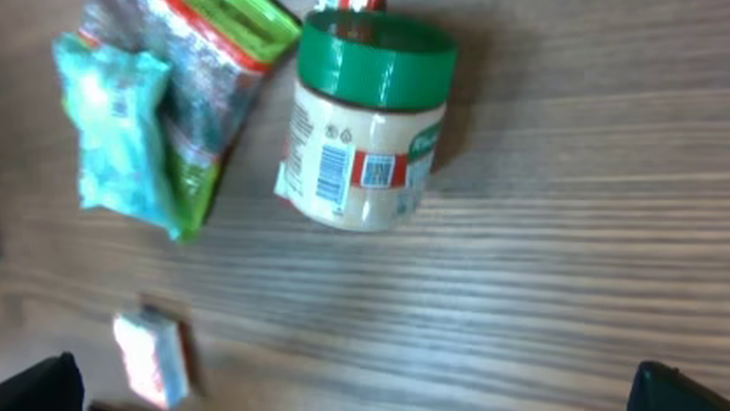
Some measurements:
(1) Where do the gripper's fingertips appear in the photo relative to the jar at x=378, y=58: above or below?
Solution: below
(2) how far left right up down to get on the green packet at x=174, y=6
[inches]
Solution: left 3.8; up 1.1
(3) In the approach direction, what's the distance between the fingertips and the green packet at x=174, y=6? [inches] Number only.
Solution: 9.5
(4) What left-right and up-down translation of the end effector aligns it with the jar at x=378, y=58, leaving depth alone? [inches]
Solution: right 0.3; up 0.9
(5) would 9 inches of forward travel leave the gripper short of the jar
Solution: no
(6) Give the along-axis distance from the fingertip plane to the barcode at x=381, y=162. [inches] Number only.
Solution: 5.5
